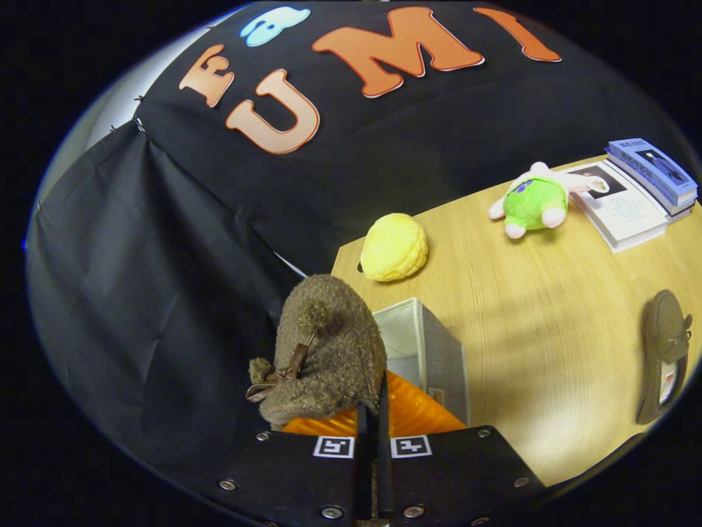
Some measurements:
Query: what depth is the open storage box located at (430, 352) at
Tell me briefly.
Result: The open storage box located at (430, 352) sits about 8.5 inches away.
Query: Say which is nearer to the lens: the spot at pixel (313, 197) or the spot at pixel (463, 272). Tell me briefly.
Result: Going with the spot at pixel (463, 272).
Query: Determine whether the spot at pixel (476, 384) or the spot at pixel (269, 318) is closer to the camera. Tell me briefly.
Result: the spot at pixel (476, 384)
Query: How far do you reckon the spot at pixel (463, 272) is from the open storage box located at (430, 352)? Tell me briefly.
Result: approx 11.0 inches
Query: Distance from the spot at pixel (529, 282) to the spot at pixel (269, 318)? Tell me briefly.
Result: I'd say 32.6 inches.
